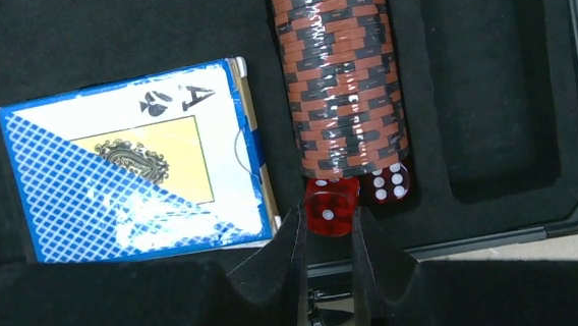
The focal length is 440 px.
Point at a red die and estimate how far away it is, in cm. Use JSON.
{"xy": [332, 195], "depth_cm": 14.8}
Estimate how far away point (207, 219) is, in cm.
15.5
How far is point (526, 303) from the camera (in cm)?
3.2
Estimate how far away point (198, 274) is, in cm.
3.3
